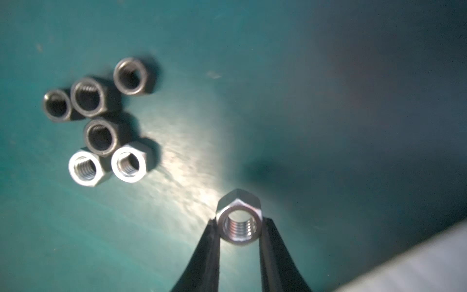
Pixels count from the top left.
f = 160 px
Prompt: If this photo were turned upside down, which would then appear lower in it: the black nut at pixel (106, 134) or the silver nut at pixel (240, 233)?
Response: the black nut

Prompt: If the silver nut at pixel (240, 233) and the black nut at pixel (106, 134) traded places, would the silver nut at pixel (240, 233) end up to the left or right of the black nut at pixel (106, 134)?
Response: left

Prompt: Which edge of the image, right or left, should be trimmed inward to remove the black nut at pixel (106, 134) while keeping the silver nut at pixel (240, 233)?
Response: left

